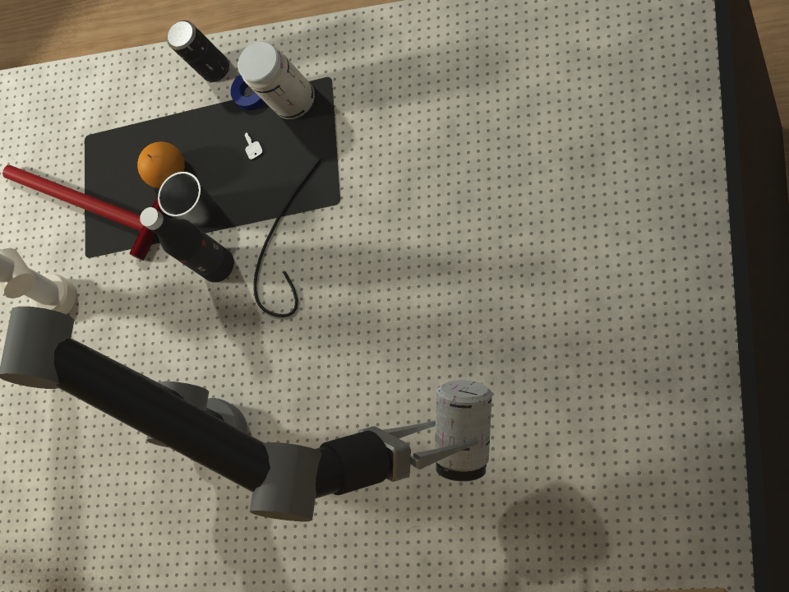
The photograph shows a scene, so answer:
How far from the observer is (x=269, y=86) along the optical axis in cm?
233.8

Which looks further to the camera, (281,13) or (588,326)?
(281,13)

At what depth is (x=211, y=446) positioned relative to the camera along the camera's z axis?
1.84 metres

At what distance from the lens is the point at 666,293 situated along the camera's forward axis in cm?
214.9

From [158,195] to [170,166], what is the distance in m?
0.07

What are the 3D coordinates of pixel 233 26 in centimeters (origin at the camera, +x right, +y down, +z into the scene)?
(-37.7, -63.1, 347.4)

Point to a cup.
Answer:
(186, 200)

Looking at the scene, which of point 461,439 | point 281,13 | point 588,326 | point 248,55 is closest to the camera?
point 461,439

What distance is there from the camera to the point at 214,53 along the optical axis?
247.7cm

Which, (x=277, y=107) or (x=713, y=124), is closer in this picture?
(x=713, y=124)

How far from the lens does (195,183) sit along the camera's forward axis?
2418mm

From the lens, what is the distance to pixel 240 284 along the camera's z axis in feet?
7.86

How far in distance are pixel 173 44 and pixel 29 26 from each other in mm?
1409

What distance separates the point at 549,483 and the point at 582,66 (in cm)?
65.4

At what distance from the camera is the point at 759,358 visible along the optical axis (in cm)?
200.7

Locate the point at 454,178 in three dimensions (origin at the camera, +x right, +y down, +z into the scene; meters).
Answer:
(0.093, -0.185, 2.321)

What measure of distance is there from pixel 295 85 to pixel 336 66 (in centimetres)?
10.9

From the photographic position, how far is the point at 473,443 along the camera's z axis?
201.1 centimetres
